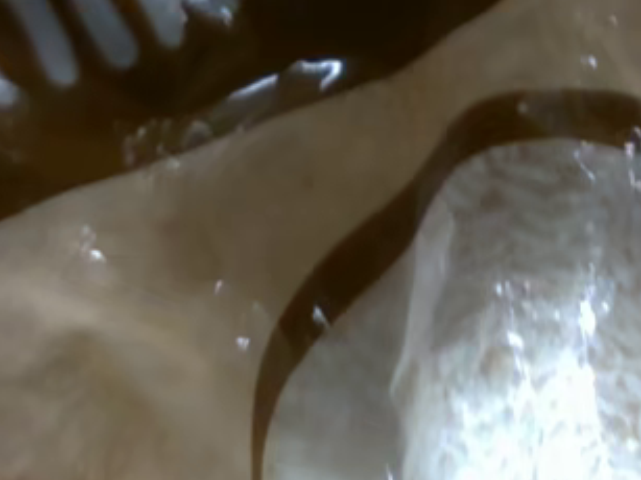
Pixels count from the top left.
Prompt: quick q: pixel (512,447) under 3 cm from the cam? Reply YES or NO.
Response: NO

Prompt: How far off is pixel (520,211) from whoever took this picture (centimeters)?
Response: 6.4 cm

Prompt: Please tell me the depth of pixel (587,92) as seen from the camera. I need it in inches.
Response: 2.3 in

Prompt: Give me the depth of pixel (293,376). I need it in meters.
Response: 0.068 m

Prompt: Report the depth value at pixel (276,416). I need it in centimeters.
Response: 7.0 cm

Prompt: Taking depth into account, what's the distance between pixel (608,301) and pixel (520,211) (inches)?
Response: 0.6 in

